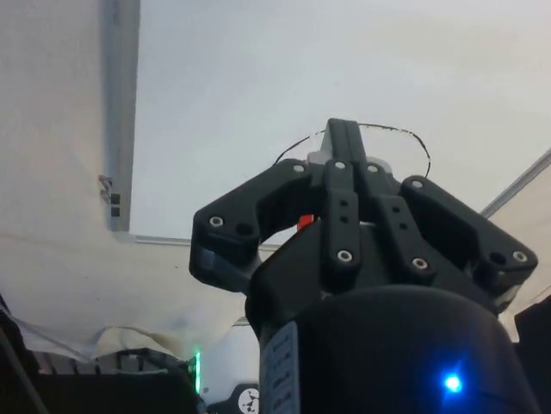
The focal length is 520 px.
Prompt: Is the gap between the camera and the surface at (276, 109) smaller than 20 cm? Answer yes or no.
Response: no

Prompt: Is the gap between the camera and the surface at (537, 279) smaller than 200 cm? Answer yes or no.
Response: yes

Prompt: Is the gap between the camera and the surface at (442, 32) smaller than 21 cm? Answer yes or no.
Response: no

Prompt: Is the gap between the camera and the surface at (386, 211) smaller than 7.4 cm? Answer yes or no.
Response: no

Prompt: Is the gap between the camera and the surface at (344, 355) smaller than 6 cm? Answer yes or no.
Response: no

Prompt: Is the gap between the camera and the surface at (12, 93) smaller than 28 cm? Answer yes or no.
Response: no

